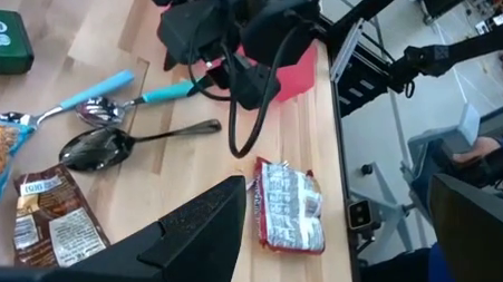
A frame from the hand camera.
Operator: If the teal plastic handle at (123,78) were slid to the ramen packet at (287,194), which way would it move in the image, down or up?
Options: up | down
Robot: down
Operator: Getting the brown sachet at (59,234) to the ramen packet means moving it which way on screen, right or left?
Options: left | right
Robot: right
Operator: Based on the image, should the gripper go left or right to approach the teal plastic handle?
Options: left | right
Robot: left
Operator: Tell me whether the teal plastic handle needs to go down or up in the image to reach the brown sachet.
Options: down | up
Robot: down
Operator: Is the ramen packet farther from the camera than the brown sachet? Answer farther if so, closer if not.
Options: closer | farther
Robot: farther
